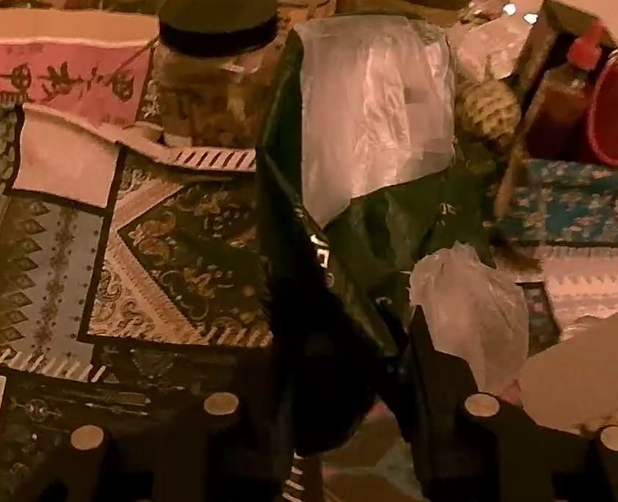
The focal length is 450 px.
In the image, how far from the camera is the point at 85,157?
311mm

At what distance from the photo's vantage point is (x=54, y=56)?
1.151 feet

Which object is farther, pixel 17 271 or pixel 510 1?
pixel 510 1

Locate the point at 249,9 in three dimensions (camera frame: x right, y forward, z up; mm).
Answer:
(-45, 284, 170)

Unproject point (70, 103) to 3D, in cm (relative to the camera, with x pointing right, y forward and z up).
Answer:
(-22.1, 35.2, 12.8)

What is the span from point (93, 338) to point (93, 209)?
0.098m

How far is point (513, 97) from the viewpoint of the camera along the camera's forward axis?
423 mm

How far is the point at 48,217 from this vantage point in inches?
11.79

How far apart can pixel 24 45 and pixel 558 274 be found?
54.8 cm

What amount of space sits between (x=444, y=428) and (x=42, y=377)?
0.286m

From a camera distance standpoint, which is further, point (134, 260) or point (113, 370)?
point (134, 260)

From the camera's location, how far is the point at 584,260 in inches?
14.47

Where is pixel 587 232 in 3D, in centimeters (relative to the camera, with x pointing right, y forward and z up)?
(27.9, 38.9, 1.4)

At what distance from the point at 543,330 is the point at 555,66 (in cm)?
28.0

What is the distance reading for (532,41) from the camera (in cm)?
43.4

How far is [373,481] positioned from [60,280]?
25.6 centimetres

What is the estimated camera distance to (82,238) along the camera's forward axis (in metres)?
0.312

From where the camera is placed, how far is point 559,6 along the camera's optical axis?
0.397m

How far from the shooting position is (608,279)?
356mm

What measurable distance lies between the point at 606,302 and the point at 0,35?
0.633 metres

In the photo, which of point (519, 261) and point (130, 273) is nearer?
point (130, 273)

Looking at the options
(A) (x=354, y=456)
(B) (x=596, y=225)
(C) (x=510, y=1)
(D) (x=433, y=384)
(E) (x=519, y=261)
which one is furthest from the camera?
(C) (x=510, y=1)

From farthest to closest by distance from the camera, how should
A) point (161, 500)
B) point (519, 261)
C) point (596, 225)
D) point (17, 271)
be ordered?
point (596, 225) → point (519, 261) → point (17, 271) → point (161, 500)
